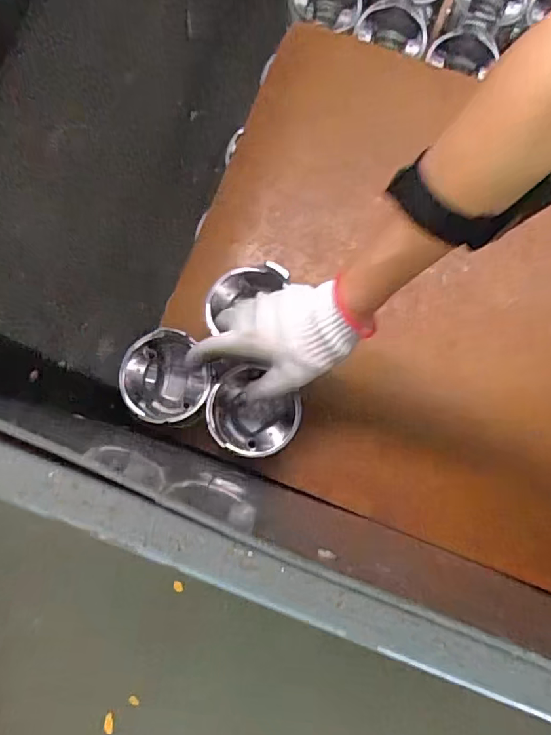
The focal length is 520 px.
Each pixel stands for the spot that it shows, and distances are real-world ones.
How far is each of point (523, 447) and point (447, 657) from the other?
1.488ft

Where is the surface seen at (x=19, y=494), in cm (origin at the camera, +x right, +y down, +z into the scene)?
(-9.6, 4.8, 18.9)

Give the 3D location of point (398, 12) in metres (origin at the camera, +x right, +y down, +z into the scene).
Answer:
(0.150, -0.433, 0.681)

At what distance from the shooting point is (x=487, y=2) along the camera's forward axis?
714mm

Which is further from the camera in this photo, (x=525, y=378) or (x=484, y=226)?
(x=525, y=378)

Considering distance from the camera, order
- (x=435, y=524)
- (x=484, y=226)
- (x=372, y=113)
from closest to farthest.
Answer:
(x=484, y=226)
(x=435, y=524)
(x=372, y=113)

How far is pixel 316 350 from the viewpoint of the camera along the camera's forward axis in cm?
42.7

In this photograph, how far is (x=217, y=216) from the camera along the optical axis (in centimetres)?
59.2

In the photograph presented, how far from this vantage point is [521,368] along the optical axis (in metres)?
0.591

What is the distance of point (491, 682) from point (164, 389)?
0.436 meters

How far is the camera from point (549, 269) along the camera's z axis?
594mm

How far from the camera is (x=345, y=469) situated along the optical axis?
560mm

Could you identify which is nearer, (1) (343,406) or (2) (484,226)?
(2) (484,226)

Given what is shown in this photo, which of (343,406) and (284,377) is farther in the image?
(343,406)

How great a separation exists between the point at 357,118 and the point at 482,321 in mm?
269

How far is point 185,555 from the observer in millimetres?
185

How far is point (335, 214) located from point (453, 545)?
0.390 meters

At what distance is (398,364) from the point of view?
1.903ft

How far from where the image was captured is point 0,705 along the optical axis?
2.593 feet

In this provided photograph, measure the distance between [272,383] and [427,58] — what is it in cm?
47.2

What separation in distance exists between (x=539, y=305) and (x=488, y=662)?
0.501 m

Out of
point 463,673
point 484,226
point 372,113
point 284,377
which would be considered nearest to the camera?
point 463,673

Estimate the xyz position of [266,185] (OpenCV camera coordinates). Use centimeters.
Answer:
(-1.0, -20.4, 60.7)
